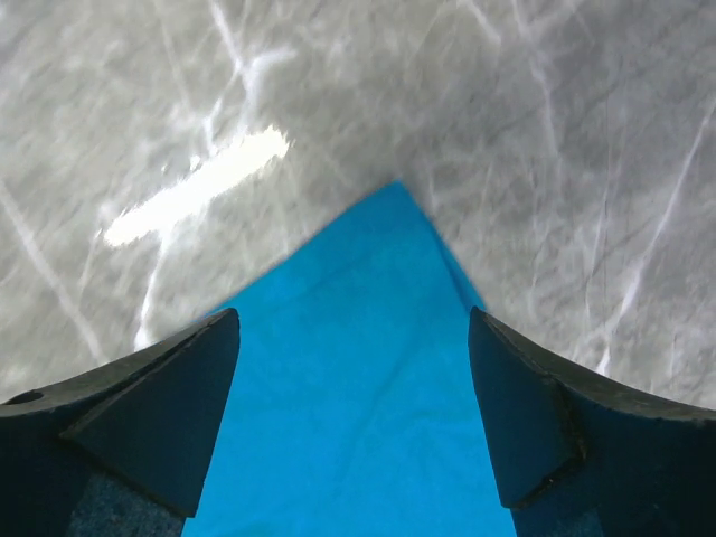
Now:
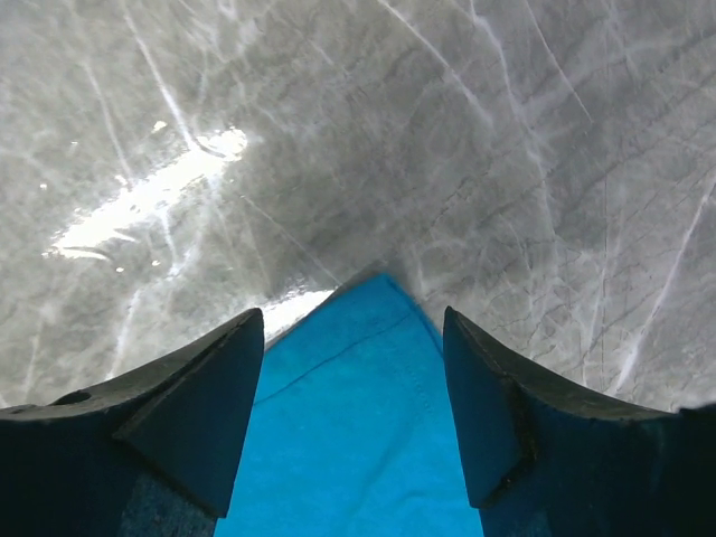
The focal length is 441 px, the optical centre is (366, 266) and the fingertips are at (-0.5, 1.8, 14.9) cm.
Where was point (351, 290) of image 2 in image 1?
[368, 199]
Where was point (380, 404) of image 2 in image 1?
[392, 316]
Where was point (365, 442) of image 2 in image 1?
[376, 355]
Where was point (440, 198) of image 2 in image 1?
[451, 113]
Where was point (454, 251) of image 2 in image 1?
[463, 166]
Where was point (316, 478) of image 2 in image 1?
[327, 390]
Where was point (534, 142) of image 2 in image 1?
[538, 61]
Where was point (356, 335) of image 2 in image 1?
[371, 244]
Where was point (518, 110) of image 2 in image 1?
[524, 29]
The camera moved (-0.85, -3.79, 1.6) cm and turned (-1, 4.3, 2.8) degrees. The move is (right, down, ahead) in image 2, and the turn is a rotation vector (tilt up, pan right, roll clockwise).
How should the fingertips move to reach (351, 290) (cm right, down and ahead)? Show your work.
In image 1: (368, 199)
Lens distortion: small
Without the rotation = (368, 199) rotated by (1, -4.3, -2.8) degrees = (331, 192)
Shift in y = 192 − 290 = -98 px
Pixels from centre = 192 − 266 = -74 px
Depth = (focal length × move down − pixels from centre × move ahead) ÷ shift = (441 × (-3.79) − (-74) × 1.6) ÷ (-98) = (-1671.39 − (-118.4)) ÷ (-98) = -1552.99 ÷ (-98) = 15.8 cm
Right of the camera = (x − centre x) × depth ÷ focal length = (351 − 366) × 15.8 ÷ 441 = -0.5 cm
Down from the camera = (y − centre y) × depth ÷ focal length = (290 − 266) × 15.8 ÷ 441 = 0.9 cm
From the fingertips = (right, down, depth) − fingertips = (-0.5, 0.9, 15.8) − (-0.5, 1.8, 14.9) = (0.0, -0.9, 0.9) cm
Between the fingers? maybe
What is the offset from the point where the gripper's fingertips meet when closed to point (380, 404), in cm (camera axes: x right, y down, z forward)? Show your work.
In image 1: (392, 316)
Lens distortion: small
Without the rotation = (392, 316) rotated by (1, -4.3, -2.8) degrees = (361, 308)
Shift in y = 308 − 404 = -96 px
Pixels from centre = 308 − 266 = 42 px
Depth = (focal length × move down − pixels from centre × move ahead) ÷ shift = (441 × (-3.79) − 42 × 1.6) ÷ (-96) = (-1671.39 − 67.2) ÷ (-96) = -1738.59 ÷ (-96) = 18.1 cm
Right of the camera = (x − centre x) × depth ÷ focal length = (380 − 366) × 18.1 ÷ 441 = 0.6 cm
Down from the camera = (y − centre y) × depth ÷ focal length = (404 − 266) × 18.1 ÷ 441 = 5.7 cm
From the fingertips = (right, down, depth) − fingertips = (0.6, 5.7, 18.1) − (-0.5, 1.8, 14.9) = (1.1, 3.9, 3.2) cm
Between the fingers? no
